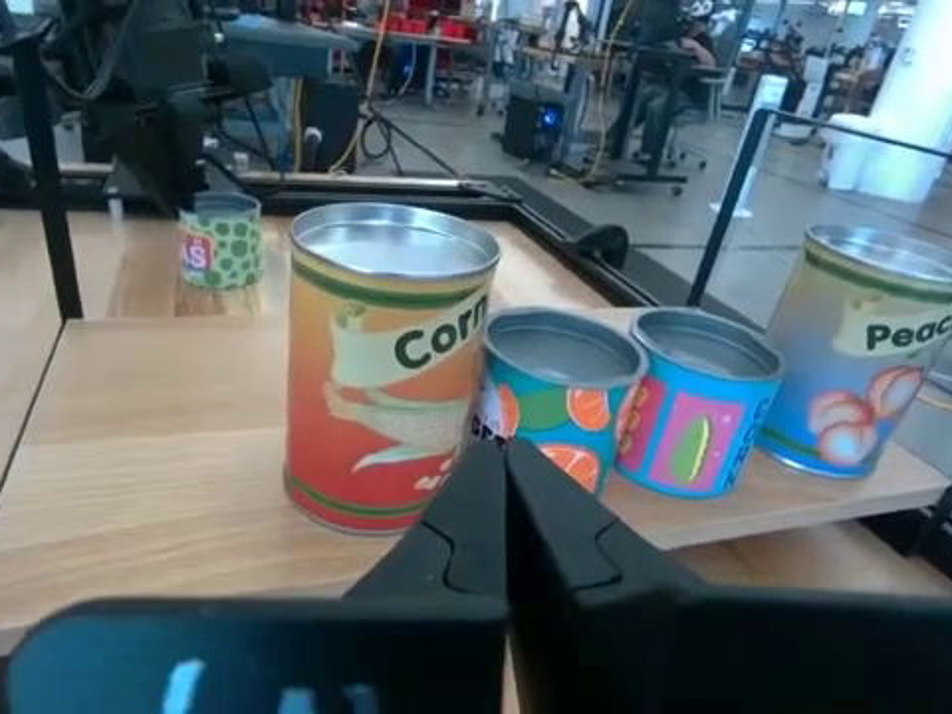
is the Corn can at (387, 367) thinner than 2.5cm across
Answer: No.
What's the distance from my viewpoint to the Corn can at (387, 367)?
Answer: 7.8in.
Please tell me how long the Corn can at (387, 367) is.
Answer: 4.6in.
